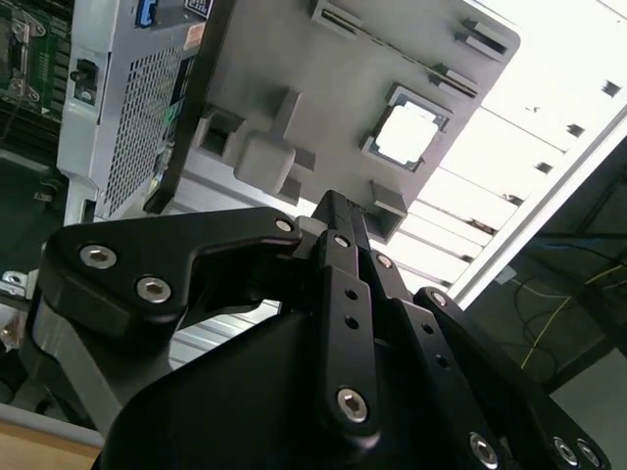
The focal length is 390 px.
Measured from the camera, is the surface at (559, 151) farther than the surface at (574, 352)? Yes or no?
no

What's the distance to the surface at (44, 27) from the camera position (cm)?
30.1 cm

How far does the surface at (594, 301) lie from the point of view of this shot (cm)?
141.7 cm

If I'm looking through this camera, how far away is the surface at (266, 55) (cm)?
31.7 cm

